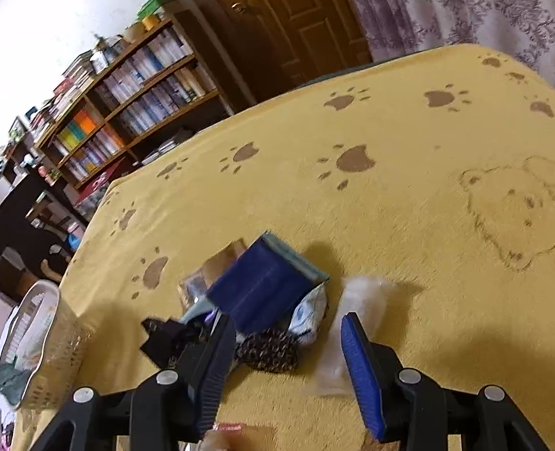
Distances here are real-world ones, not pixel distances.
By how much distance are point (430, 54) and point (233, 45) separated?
4.805 ft

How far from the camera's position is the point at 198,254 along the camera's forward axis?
29.4 cm

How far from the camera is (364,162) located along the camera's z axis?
26.7 cm

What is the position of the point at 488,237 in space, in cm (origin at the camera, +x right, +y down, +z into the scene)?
(14.2, 0.6, 16.1)

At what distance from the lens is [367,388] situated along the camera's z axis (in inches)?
2.92

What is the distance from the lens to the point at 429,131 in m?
0.253

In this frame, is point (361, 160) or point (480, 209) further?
point (361, 160)

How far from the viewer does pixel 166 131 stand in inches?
73.18

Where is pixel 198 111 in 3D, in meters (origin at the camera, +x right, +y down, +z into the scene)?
(-0.509, -0.740, 1.752)

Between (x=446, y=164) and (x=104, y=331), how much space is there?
0.398 m

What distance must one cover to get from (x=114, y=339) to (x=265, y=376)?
0.200 m

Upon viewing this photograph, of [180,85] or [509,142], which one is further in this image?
[180,85]

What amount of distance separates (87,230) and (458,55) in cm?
71.2

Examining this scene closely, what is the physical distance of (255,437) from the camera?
14.9 centimetres

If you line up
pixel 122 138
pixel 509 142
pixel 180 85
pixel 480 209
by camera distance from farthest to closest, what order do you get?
pixel 122 138, pixel 180 85, pixel 509 142, pixel 480 209

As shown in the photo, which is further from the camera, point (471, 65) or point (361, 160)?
point (471, 65)

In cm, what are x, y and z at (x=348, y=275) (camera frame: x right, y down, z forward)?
(4.9, 3.5, 19.8)

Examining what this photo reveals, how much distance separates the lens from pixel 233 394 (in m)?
0.176

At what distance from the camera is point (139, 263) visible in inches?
13.28

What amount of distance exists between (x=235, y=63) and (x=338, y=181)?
64.30 inches

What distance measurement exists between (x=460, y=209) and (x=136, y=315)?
0.321 metres

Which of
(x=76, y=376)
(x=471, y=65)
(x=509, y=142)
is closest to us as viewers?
(x=509, y=142)

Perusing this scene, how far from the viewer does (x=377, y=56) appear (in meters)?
1.226
